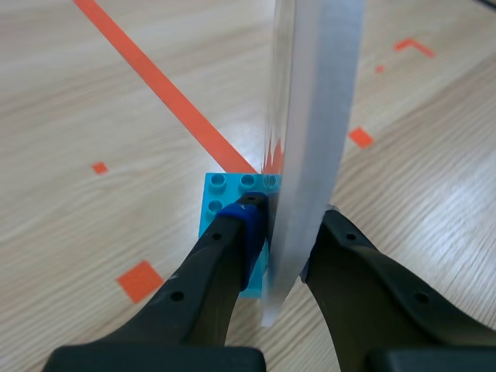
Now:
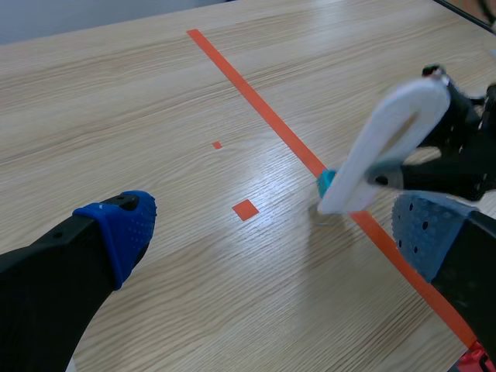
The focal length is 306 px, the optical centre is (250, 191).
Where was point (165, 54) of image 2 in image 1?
[28, 27]
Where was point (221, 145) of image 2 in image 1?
[106, 168]
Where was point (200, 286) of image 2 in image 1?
out of view
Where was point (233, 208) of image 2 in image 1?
[119, 278]
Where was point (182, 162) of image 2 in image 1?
[36, 203]
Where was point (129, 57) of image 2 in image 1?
out of view
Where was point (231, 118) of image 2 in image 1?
[126, 123]
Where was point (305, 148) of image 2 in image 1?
[241, 162]
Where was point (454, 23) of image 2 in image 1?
out of view
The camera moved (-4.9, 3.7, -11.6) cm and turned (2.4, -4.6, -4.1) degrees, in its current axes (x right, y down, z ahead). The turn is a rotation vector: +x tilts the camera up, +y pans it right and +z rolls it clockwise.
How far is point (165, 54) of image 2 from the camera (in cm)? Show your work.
In image 1: (28, 27)
Lens distortion: small
Without the rotation = (28, 27) rotated by (-2.4, 4.6, 4.1) degrees = (78, 37)
Parallax in x = 78 - 165 = -87 px
Pixels from centre = 78 - 250 = -172 px
Depth = (focal length · move right - pixels from centre · move ahead) / parallax = (306 · (-4.9) - (-172) · (-11.6)) / (-87) = (-1499.4 - 1995.2) / (-87) = -3494.6 / (-87) = 40.2 cm
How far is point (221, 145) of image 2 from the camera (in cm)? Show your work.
In image 1: (106, 168)
Lens distortion: small
Without the rotation = (106, 168) rotated by (-2.4, 4.6, 4.1) degrees = (137, 172)
Parallax in x = 137 - 221 = -84 px
Pixels from centre = 137 - 250 = -113 px
Depth = (focal length · move right - pixels from centre · move ahead) / parallax = (306 · (-4.9) - (-113) · (-11.6)) / (-84) = (-1499.4 - 1310.8) / (-84) = -2810.2 / (-84) = 33.5 cm
